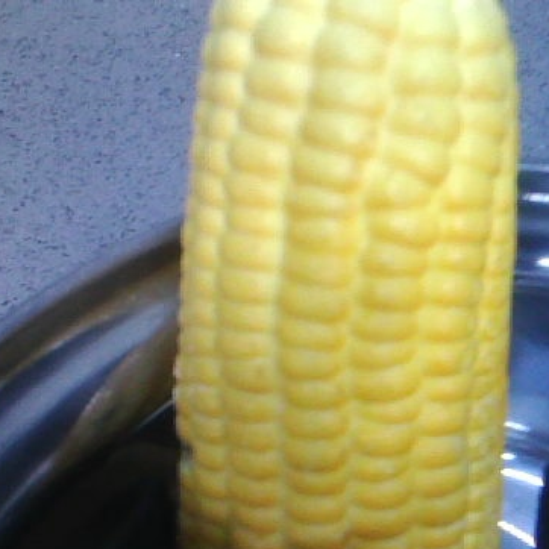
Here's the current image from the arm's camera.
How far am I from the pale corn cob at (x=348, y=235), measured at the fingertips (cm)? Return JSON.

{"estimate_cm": 5.5}

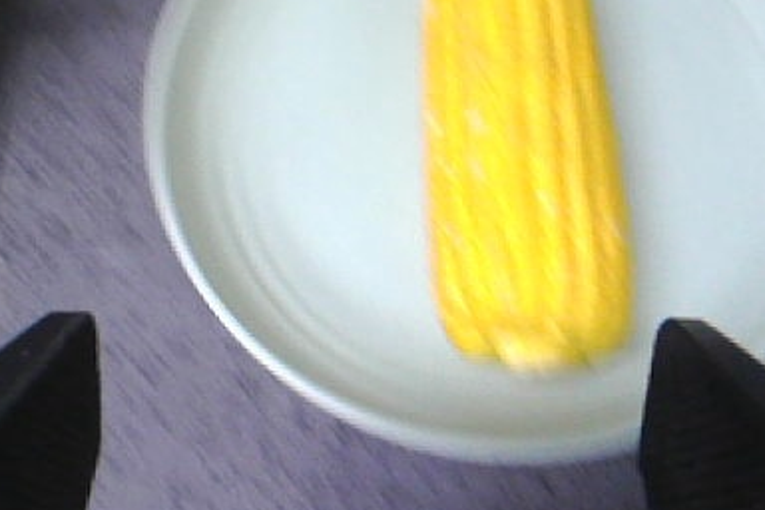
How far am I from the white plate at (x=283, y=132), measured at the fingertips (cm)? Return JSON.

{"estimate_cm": 17.9}

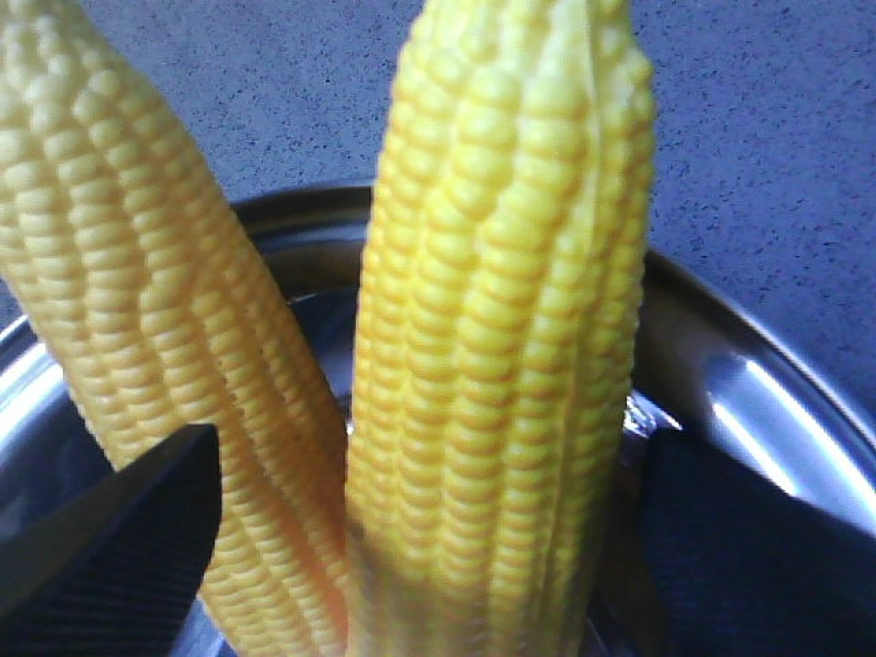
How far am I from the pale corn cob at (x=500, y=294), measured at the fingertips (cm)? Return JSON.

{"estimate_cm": 4.3}

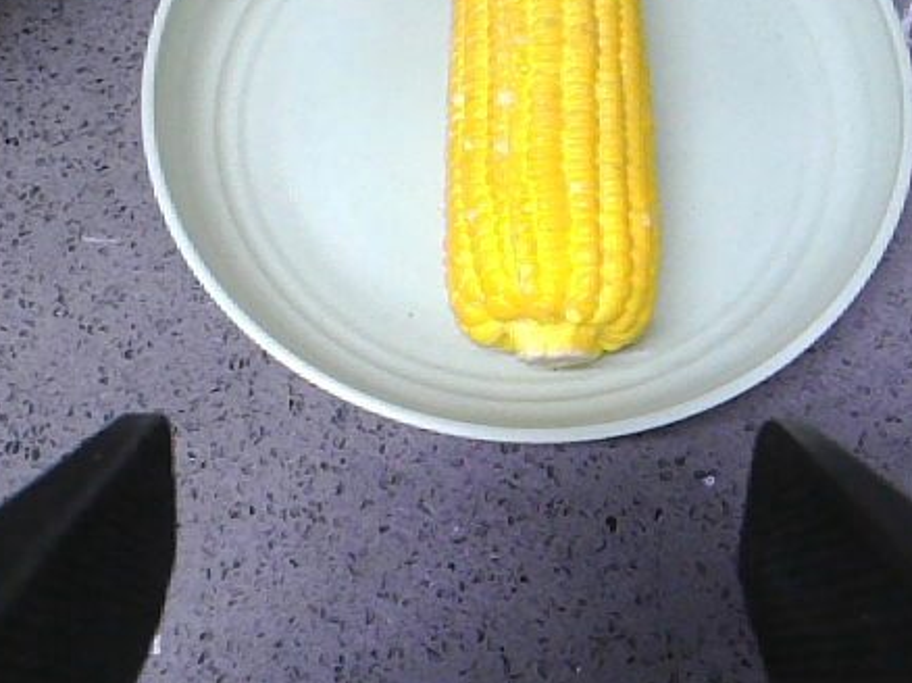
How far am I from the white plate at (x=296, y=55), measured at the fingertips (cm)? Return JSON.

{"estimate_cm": 19.1}

